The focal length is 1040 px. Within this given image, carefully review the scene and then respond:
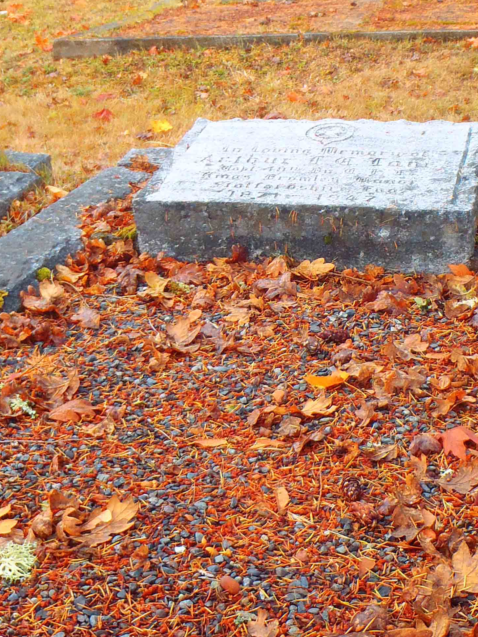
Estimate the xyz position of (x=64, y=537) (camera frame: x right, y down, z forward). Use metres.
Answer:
(-0.44, 0.55, 2.63)

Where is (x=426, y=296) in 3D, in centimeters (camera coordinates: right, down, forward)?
(69, -8, 380)

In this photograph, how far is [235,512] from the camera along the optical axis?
8.88 ft

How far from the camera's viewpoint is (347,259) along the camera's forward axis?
160 inches

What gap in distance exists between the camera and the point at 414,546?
2555 millimetres

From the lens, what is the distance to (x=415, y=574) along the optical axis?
95.9 inches

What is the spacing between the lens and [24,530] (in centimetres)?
269

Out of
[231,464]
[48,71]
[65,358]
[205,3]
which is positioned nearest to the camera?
[231,464]

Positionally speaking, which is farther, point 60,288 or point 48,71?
point 48,71

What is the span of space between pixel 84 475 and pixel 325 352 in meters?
0.96

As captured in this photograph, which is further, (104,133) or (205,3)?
(205,3)

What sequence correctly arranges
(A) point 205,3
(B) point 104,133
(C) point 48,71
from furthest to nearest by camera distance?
(A) point 205,3 → (C) point 48,71 → (B) point 104,133

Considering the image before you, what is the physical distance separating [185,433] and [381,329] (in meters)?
0.88

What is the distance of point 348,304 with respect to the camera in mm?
3816

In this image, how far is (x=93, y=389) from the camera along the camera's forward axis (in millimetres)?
3406

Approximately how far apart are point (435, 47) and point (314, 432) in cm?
654

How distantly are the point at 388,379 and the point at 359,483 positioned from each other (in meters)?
0.53

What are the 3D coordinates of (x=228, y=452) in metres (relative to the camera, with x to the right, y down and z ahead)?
(-0.03, 0.38, 2.98)

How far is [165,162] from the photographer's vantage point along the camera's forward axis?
503 centimetres

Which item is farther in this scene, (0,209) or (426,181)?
(0,209)

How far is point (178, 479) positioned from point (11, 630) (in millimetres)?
672

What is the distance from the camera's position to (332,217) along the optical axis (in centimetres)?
399

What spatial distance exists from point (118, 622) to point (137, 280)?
1974mm
